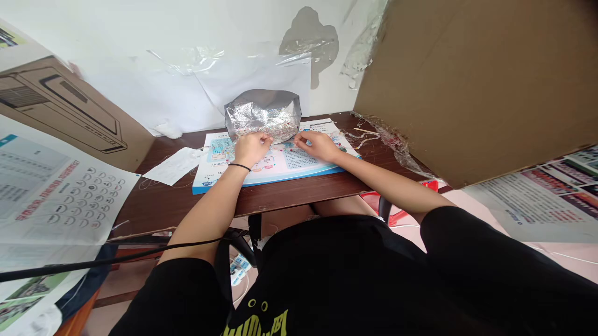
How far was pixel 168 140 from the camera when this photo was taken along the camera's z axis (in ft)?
1.609

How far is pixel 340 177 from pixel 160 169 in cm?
47.2

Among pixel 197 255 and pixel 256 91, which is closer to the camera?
pixel 197 255

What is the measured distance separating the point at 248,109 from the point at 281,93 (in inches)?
4.28

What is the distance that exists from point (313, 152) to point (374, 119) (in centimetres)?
29.6

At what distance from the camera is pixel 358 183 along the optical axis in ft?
1.117

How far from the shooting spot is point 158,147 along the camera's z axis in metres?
0.458

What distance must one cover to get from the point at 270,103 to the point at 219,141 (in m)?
0.214

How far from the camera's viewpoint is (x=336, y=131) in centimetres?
46.3

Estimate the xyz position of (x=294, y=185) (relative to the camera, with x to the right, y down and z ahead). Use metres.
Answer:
(-0.006, 0.050, 0.345)

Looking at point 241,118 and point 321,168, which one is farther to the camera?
point 241,118

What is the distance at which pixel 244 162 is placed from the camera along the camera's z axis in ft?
1.031

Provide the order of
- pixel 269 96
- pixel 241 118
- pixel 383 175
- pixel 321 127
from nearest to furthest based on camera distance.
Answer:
pixel 383 175 < pixel 269 96 < pixel 241 118 < pixel 321 127

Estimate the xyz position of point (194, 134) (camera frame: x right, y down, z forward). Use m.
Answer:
(-0.354, -0.157, 0.514)

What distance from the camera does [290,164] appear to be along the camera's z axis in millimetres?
387

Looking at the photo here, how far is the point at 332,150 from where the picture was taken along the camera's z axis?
12.71 inches

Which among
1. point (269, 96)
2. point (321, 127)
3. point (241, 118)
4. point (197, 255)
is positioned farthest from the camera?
point (321, 127)

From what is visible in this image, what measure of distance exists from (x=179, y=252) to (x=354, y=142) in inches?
18.85

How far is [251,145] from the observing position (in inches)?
12.67

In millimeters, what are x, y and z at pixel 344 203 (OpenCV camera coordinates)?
(149, 146, 471)

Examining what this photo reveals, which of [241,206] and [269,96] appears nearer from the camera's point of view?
[241,206]

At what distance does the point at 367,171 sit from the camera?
0.301 m

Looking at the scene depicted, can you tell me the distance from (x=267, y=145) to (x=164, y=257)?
12.27 inches
